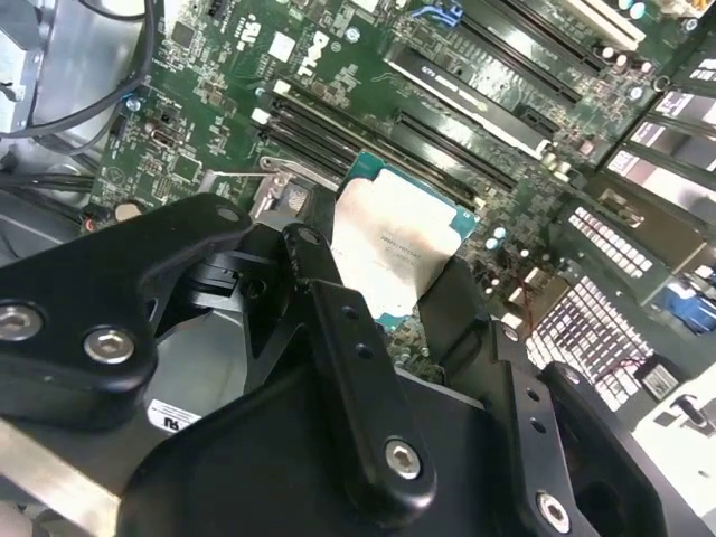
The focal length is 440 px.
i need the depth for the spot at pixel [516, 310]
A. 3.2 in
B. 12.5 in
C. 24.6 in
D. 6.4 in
B

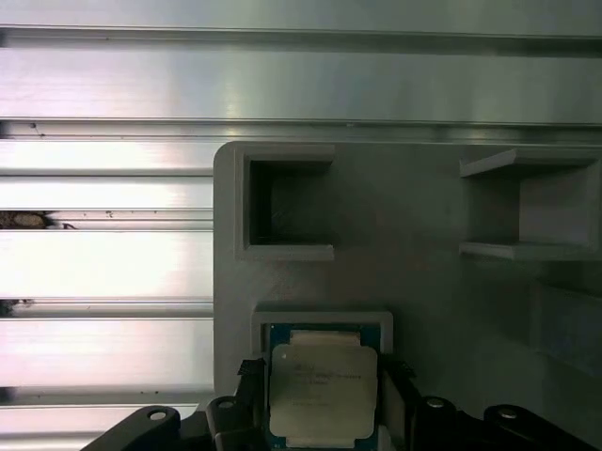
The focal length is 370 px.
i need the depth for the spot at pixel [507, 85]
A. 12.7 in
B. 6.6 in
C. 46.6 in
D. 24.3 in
B

